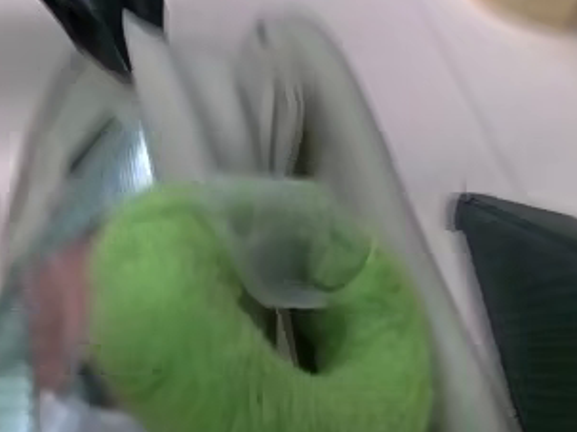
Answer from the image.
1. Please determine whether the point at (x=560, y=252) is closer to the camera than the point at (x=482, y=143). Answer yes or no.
Yes.
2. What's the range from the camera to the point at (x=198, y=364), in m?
About 0.093 meters.
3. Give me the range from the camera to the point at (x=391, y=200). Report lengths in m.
About 0.157 meters.
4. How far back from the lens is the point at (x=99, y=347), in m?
About 0.093 meters.
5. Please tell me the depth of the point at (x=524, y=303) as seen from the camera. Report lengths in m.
About 0.091 meters.
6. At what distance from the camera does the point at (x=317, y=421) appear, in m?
About 0.104 meters.
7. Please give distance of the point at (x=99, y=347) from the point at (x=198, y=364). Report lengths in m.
About 0.013 meters.
